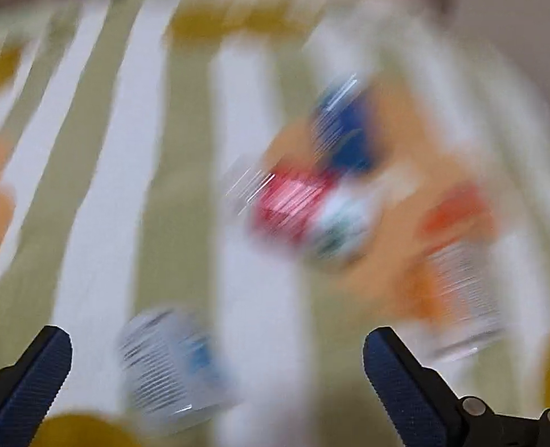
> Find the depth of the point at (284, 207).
270 millimeters.
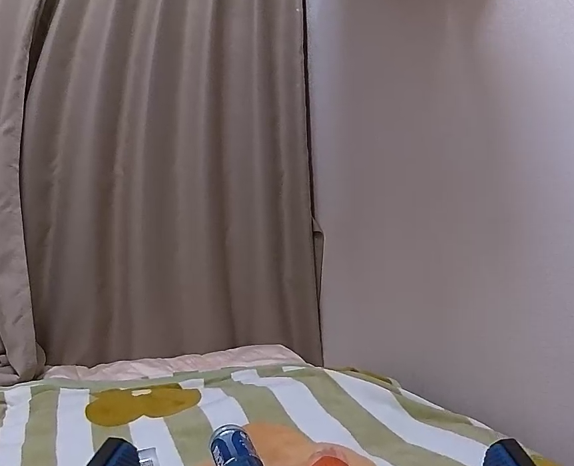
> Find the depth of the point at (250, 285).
1364 millimeters.
